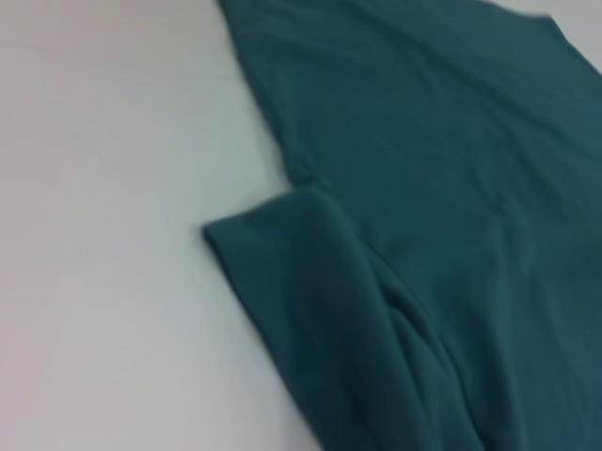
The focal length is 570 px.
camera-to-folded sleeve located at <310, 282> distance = 275 mm
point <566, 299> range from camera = 351 mm
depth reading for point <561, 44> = 744 mm
